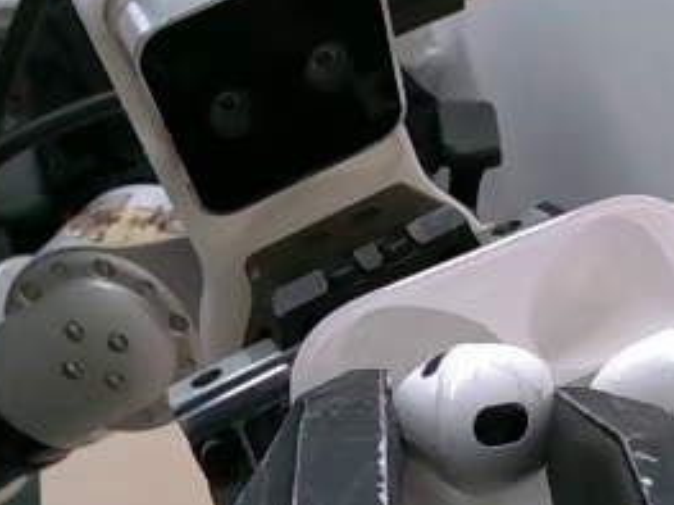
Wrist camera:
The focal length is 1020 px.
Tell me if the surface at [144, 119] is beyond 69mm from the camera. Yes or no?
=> Yes.
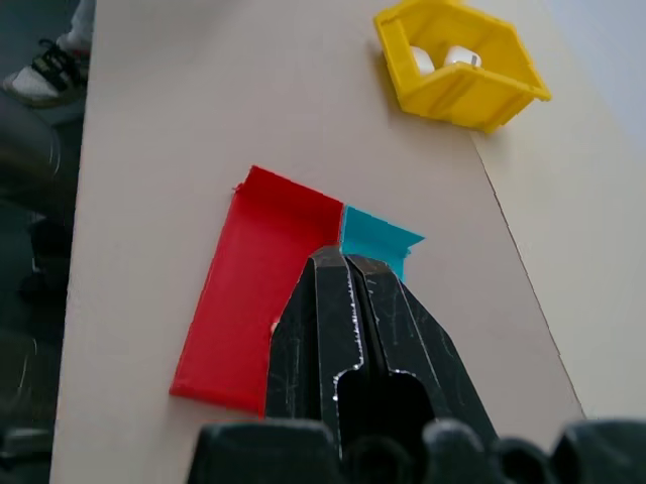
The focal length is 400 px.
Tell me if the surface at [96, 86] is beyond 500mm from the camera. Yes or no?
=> No.
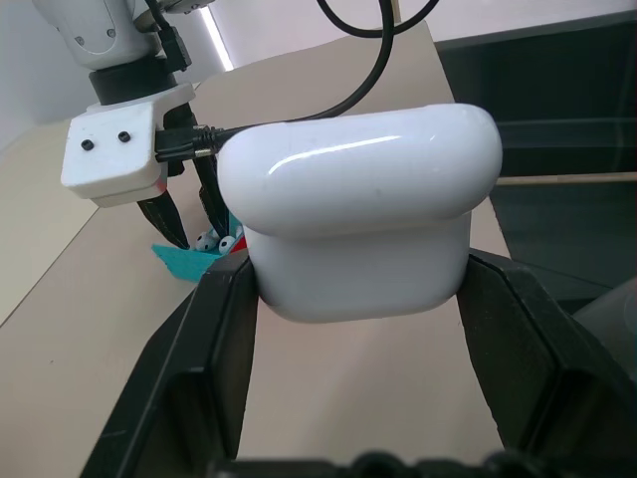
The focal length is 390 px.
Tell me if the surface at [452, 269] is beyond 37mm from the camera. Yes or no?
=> Yes.
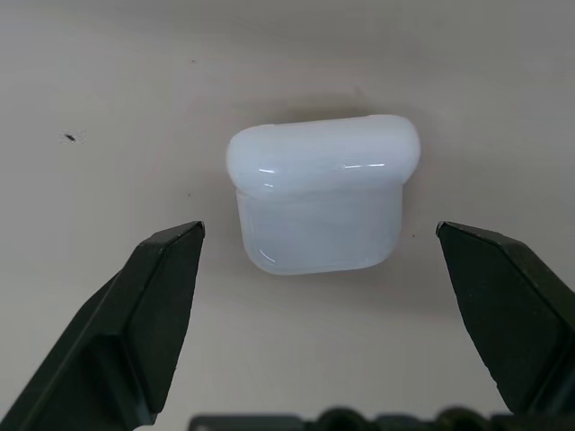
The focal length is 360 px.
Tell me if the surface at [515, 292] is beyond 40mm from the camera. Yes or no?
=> Yes.
